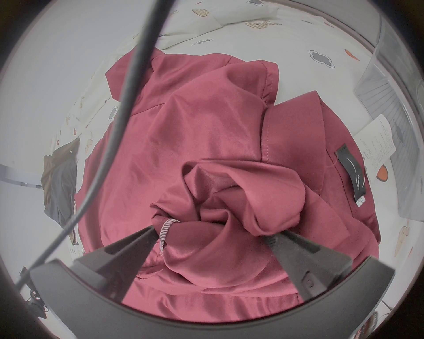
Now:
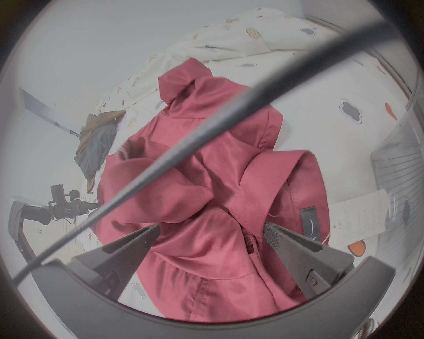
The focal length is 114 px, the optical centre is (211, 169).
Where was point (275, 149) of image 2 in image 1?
[276, 103]
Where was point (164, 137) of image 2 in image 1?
[130, 140]
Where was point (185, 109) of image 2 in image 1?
[147, 97]
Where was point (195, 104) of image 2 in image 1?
[158, 85]
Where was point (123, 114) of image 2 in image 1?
[78, 143]
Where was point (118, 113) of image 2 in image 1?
[72, 144]
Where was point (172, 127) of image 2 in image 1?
[136, 124]
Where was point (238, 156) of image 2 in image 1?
[248, 115]
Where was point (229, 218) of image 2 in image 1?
moved
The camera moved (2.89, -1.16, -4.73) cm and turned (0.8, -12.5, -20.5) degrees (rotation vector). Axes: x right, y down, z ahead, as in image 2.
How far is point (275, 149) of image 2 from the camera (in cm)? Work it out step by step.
Match in image 1: (276, 103)
Lens distortion: too large to triangulate
Estimated depth ~ 13.3 cm
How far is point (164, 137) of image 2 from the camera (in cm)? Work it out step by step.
Match in image 1: (130, 140)
Lens distortion: too large to triangulate
Estimated depth ~ 22.0 cm
